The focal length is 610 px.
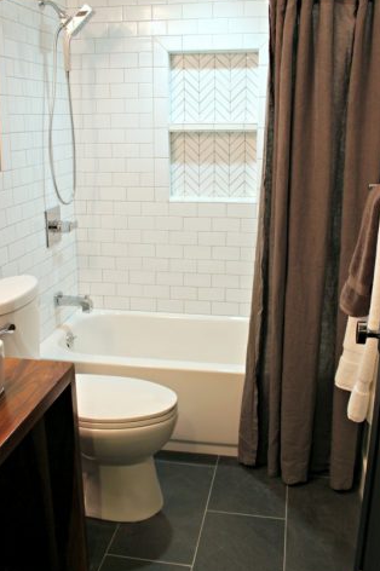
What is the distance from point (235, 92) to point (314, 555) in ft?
7.40

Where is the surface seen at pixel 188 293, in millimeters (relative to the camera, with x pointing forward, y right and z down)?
(3469, -11, 45)

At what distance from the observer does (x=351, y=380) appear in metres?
2.20

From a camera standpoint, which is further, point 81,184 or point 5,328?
point 81,184

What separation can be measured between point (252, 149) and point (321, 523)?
1911mm

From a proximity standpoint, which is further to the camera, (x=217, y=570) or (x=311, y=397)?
(x=311, y=397)

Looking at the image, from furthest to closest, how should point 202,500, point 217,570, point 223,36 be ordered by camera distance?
1. point 223,36
2. point 202,500
3. point 217,570

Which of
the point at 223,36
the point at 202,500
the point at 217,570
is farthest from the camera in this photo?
the point at 223,36

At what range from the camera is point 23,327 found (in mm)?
2280

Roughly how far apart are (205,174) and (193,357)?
1023 mm

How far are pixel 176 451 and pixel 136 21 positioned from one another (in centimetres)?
216

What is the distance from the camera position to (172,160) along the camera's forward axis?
3.39m

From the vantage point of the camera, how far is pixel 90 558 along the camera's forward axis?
7.07 ft

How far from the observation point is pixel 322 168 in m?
2.33

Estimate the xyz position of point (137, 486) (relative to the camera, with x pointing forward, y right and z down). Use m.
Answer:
(2.36, -0.20, 0.78)

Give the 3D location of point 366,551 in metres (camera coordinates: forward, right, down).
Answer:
(1.62, 0.47, 0.71)

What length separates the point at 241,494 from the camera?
252 cm

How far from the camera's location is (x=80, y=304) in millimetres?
3204

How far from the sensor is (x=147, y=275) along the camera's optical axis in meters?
3.48

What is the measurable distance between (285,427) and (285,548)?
19.9 inches

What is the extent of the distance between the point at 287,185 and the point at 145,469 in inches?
48.7

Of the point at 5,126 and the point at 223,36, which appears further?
the point at 223,36

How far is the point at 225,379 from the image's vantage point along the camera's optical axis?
2690mm
